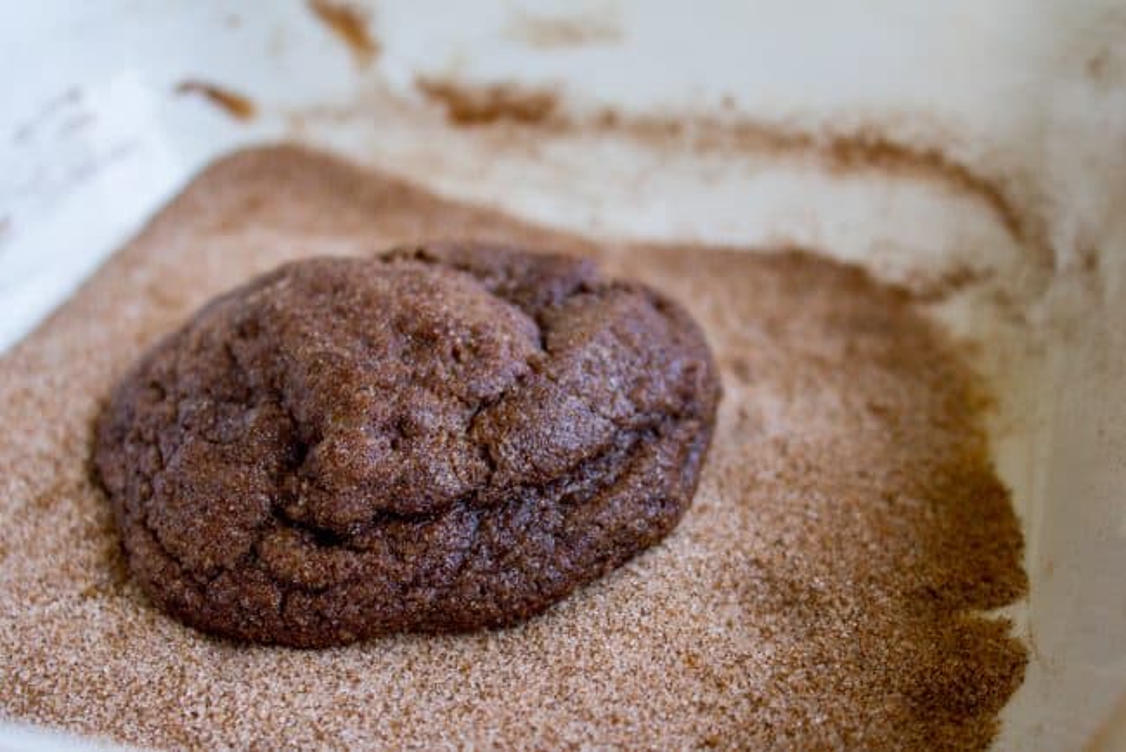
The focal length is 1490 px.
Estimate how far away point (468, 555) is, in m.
0.172
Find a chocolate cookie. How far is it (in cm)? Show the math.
Pixel: (406, 442)
Opposite edges: (110, 494), (718, 390)
Span in pixels = √((718 - 110)² + (494 - 390)²) = 617 px
Real span ≈ 7.3 cm
Depth = focal length · real span / span in pixels = 1490 · 7.3 / 617 = 17.6 cm
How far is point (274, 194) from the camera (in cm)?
24.1
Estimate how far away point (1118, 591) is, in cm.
16.5
